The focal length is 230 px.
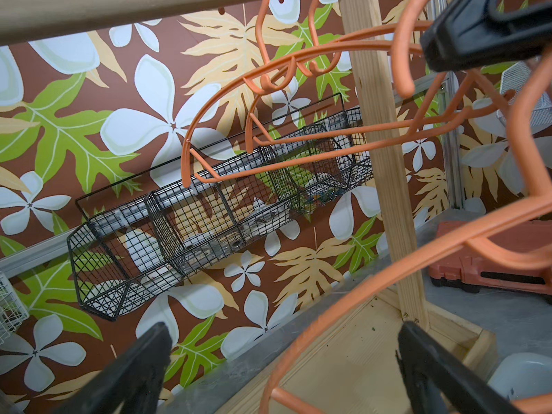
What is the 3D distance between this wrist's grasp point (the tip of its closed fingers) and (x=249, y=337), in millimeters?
575

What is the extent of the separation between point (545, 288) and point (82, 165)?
821 millimetres

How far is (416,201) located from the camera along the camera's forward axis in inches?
28.62

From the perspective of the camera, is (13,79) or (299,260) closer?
(13,79)

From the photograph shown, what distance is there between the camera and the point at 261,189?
0.538m

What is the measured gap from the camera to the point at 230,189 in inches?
20.18

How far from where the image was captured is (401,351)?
3.67 inches

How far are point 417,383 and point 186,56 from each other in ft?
1.709

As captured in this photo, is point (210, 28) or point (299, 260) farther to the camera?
point (299, 260)

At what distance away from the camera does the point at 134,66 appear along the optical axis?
0.409m

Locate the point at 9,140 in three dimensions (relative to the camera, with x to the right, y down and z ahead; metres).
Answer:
(-0.417, -0.098, 0.375)

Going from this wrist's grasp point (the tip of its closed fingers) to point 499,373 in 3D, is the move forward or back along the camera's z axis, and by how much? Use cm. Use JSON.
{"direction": "forward", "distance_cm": 16.7}

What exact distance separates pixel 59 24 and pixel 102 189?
0.969 ft

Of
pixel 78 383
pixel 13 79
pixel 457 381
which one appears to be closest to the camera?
pixel 457 381

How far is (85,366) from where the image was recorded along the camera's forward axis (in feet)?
1.576

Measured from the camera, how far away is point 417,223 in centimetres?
74.4

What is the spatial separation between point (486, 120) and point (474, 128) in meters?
0.038

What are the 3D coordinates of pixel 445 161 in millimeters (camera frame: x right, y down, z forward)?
(550, -139, 734)

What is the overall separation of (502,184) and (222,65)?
79.9cm

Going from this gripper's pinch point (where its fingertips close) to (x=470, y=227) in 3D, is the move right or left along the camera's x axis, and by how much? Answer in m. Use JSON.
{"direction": "right", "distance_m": 0.073}

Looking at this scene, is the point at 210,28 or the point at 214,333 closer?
the point at 210,28

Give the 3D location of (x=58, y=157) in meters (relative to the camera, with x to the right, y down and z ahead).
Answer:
(-0.364, -0.077, 0.400)

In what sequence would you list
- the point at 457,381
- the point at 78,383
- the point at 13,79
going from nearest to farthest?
1. the point at 457,381
2. the point at 13,79
3. the point at 78,383

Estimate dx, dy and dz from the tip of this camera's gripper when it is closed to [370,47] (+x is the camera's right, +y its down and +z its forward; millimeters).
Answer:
(76, -175, 95)

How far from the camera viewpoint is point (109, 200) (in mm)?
437

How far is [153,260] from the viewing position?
48.7 centimetres

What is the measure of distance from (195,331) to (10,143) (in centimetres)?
46.4
